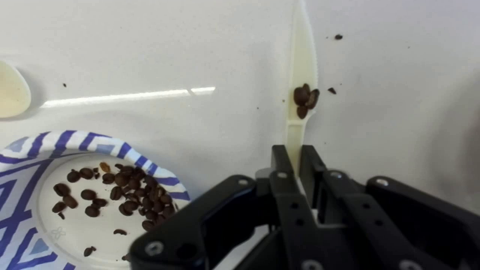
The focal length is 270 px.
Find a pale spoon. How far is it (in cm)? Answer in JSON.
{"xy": [11, 90], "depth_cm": 17.3}
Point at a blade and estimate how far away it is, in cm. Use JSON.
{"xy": [303, 56], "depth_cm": 14.9}
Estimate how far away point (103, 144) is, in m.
0.156
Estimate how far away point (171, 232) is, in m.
0.090
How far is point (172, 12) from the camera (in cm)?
16.9
